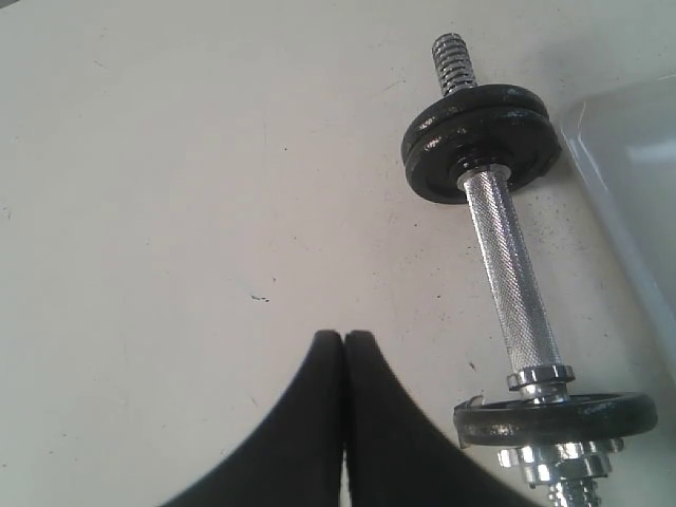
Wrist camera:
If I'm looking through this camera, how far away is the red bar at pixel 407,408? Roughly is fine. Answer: The camera can't see the red bar from here.
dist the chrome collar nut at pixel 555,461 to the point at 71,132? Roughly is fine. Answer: 46 centimetres
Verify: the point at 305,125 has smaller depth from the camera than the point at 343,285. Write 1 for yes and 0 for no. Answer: 0
